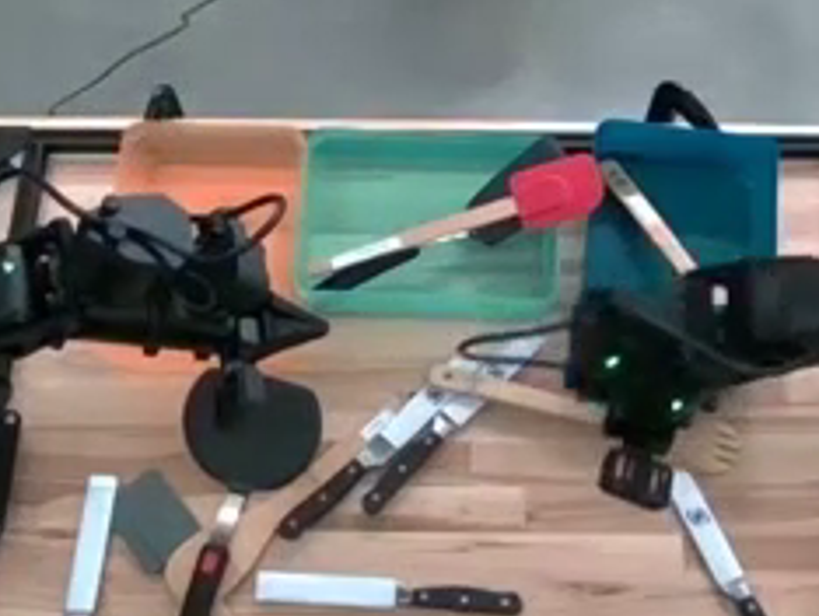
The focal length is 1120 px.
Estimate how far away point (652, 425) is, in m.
0.880
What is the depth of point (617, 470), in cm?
84.8
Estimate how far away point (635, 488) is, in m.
0.849
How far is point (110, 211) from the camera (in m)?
0.745
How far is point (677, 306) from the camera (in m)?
0.774
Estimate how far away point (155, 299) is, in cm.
81.6
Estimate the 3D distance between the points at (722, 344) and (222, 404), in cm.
36.3
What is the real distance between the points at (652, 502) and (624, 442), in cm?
5.0
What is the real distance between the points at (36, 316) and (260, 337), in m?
0.166
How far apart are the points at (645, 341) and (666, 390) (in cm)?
8.2
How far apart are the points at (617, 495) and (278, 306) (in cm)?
30.3
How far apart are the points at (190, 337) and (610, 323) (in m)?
0.311
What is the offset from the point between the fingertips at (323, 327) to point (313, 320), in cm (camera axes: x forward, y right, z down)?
-1.1, -0.8, -0.6
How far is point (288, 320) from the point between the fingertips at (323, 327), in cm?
3.9
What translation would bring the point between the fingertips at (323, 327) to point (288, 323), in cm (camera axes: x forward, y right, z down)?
-3.1, -2.5, -0.3
